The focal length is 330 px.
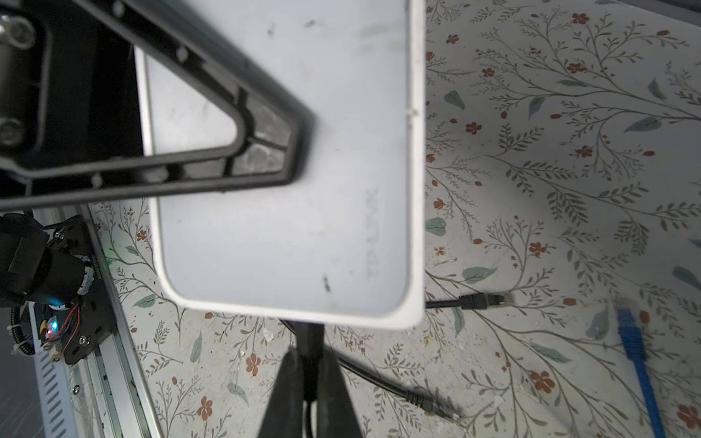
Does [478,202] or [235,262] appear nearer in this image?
[235,262]

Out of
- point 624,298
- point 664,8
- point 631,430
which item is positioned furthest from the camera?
point 664,8

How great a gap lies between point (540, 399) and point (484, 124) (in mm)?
259

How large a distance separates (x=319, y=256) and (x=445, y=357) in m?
0.286

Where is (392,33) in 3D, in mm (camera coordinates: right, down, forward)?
(9, -36, 66)

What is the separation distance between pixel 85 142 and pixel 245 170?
49mm

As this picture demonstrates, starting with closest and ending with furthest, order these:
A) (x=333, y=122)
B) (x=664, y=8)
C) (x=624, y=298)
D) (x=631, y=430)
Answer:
1. (x=333, y=122)
2. (x=631, y=430)
3. (x=624, y=298)
4. (x=664, y=8)

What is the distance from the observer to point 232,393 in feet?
1.140

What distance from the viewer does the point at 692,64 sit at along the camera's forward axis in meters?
0.376

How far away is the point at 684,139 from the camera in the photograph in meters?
0.352

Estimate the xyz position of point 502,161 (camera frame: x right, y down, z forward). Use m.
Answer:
(0.164, -0.062, 0.380)

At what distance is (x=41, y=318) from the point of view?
424 millimetres

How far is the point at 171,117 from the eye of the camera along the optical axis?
2.95 inches

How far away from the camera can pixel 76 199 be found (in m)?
0.070

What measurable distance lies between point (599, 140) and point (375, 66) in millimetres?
393

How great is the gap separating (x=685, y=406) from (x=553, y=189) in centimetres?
17.6

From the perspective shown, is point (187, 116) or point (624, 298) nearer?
point (187, 116)

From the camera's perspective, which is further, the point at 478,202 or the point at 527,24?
the point at 527,24

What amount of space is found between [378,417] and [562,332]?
0.173 metres

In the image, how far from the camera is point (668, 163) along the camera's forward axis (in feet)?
1.139

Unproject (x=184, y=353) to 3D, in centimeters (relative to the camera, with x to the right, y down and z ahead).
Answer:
(-19.1, 14.3, 37.2)

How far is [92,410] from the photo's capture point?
364mm

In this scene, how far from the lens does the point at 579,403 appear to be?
298 millimetres
